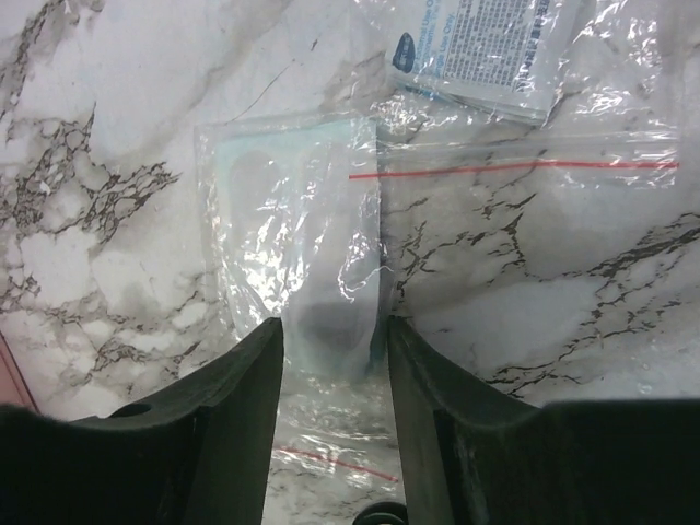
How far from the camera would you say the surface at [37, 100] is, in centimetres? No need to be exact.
~21 centimetres
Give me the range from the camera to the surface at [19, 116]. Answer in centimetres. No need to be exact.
~22 centimetres
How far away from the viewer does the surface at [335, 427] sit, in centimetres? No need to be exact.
~17 centimetres
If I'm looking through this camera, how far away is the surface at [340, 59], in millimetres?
~144 millimetres
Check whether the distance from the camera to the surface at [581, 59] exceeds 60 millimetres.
yep
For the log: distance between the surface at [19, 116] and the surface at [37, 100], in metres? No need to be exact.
~0.02 metres
